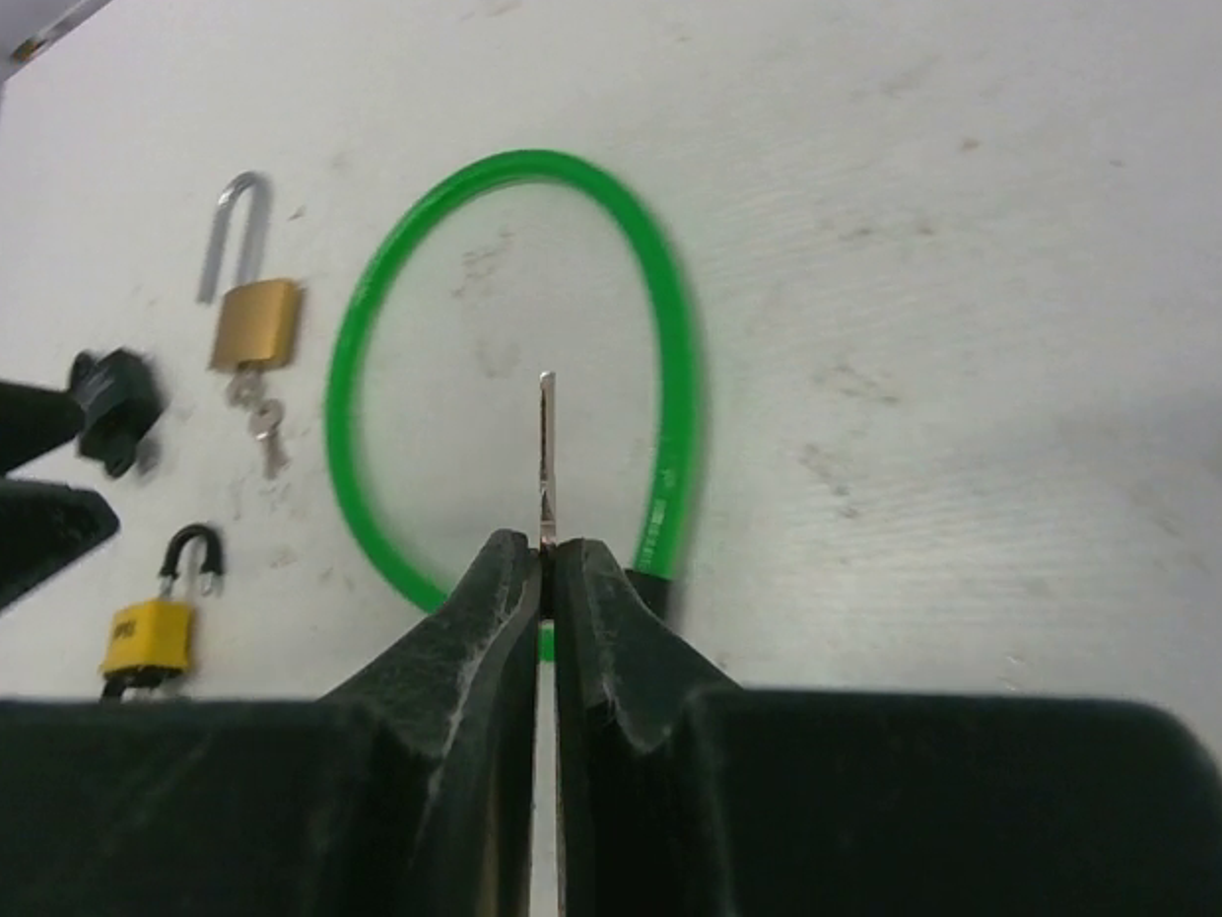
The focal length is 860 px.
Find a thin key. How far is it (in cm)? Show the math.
Pixel: (271, 413)
Endpoints: (264, 401), (270, 478)
Size in pixels = sqrt((270 - 264)^2 + (478 - 401)^2) = 77 px
Real size ≈ 4.2 cm
Distance from the camera = focal length * real size / size in pixels = 860 * 4.2 / 77 = 46.9 cm
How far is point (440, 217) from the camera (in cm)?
41.0
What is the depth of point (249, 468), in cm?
45.2
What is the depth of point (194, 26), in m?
0.60
